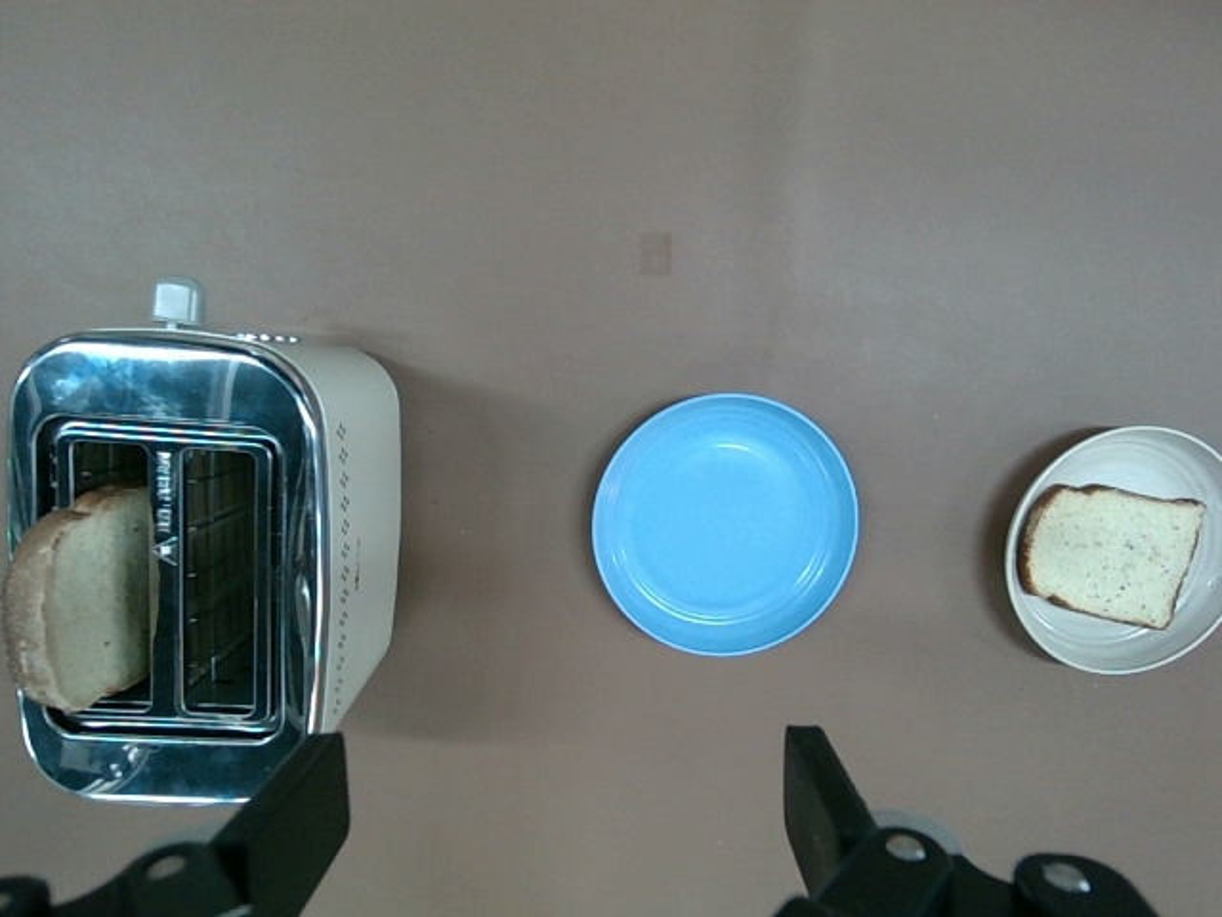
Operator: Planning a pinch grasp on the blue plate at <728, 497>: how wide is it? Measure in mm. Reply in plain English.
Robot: The width across the blue plate at <728, 497> works out to 199mm.
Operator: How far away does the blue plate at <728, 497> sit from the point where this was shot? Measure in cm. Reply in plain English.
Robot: From the lens, the blue plate at <728, 497> is about 55.8cm away.
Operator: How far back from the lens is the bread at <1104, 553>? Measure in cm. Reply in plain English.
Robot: In camera coordinates, the bread at <1104, 553> has a depth of 57.1cm.
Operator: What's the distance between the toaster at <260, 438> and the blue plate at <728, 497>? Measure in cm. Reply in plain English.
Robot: In the real scene, the toaster at <260, 438> and the blue plate at <728, 497> are separated by 32.7cm, point to point.
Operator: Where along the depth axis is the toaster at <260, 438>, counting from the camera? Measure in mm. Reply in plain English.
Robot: The distance from the camera to the toaster at <260, 438> is 362mm.
